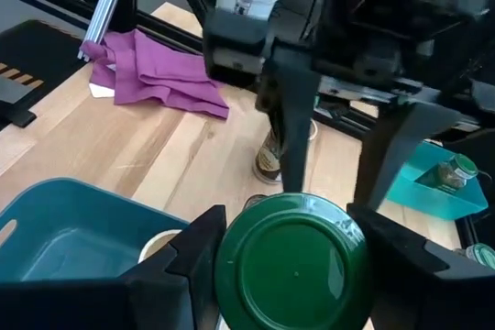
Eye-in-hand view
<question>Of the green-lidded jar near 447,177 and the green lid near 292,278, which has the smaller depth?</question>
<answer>the green lid</answer>
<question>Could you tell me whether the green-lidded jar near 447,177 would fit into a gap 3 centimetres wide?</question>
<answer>no</answer>
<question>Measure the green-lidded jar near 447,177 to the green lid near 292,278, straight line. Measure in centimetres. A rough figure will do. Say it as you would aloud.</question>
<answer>fifty-two centimetres</answer>
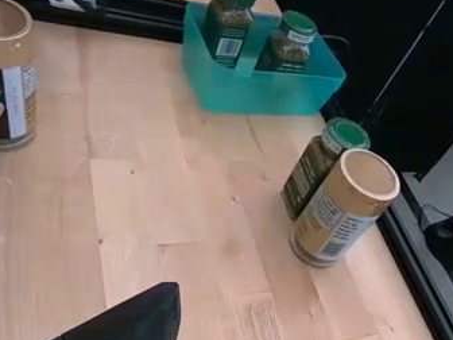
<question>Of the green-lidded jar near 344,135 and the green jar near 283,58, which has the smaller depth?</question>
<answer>the green-lidded jar</answer>
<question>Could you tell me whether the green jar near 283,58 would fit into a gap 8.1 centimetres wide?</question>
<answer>yes</answer>
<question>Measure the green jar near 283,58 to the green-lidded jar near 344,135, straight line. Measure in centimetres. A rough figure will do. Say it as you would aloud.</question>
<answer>seventeen centimetres</answer>
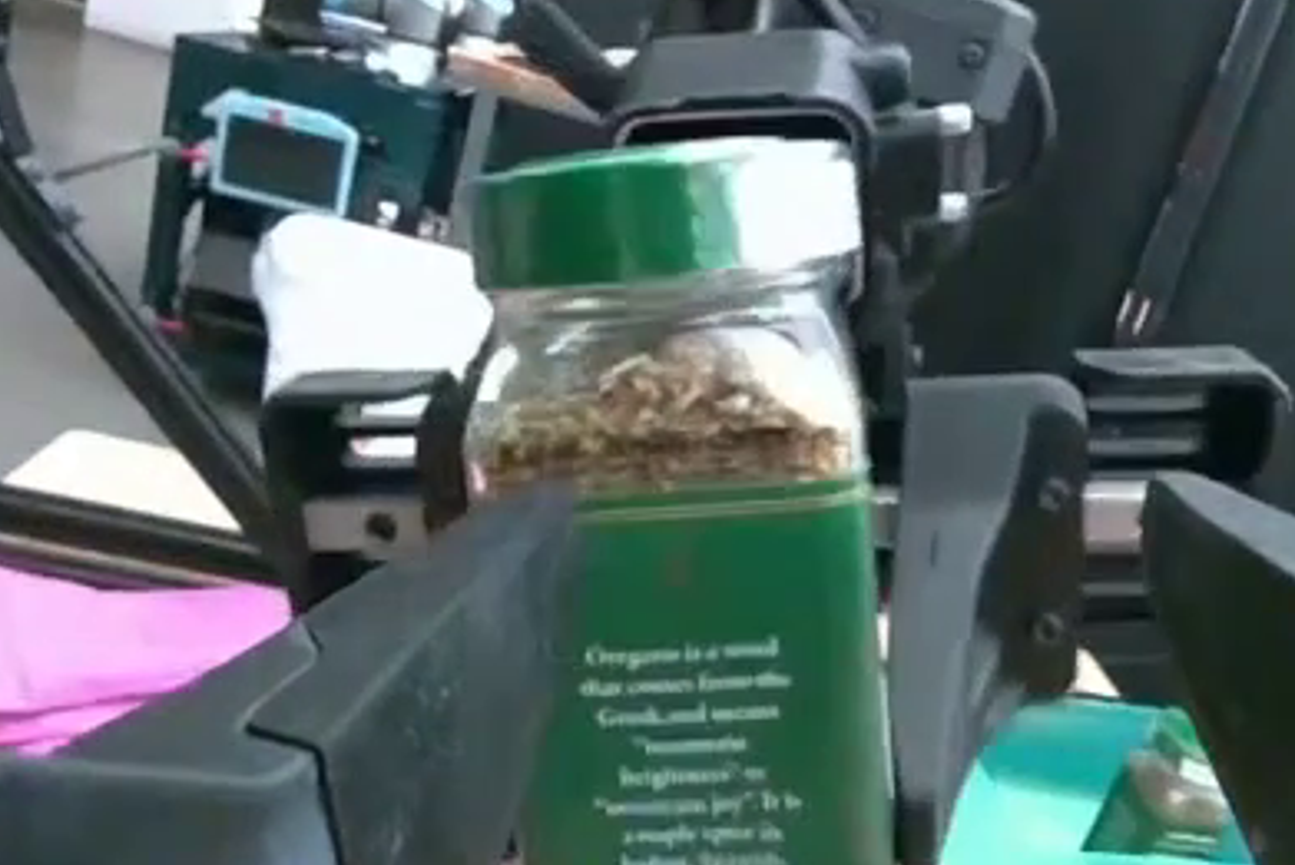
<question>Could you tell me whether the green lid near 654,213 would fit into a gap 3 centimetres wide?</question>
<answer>yes</answer>
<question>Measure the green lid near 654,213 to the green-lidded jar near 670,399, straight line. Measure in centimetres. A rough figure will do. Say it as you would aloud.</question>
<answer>two centimetres</answer>
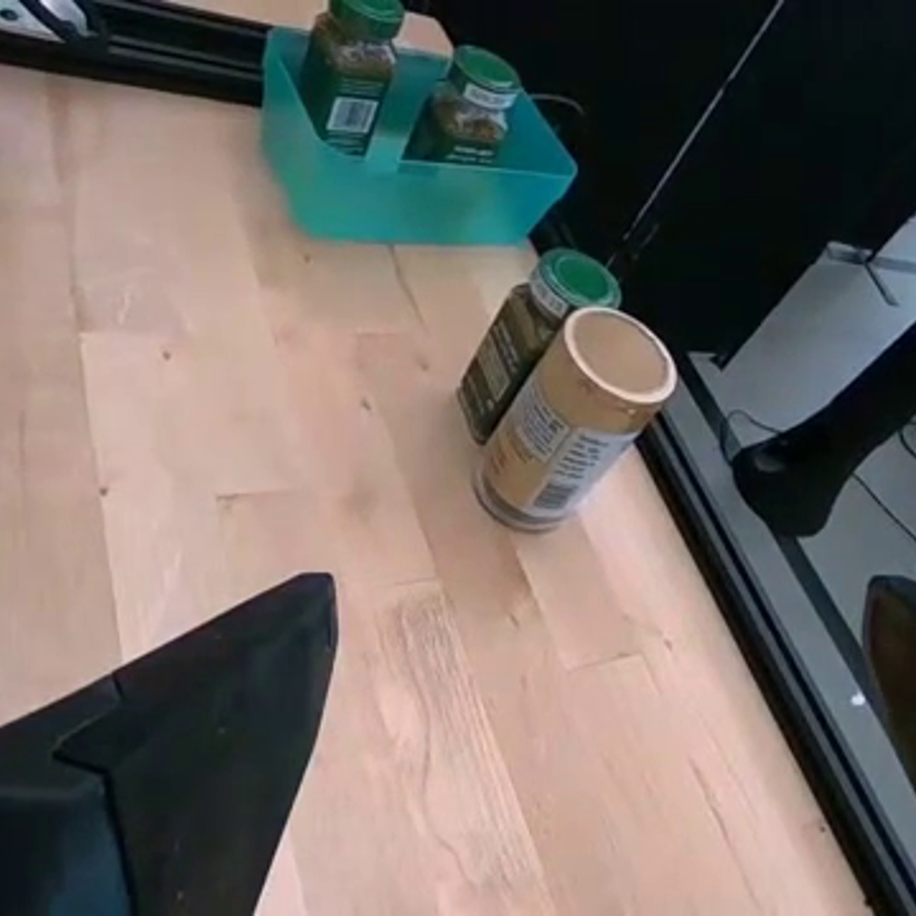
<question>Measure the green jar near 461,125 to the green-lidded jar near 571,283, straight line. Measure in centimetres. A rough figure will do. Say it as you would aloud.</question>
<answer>seventeen centimetres</answer>
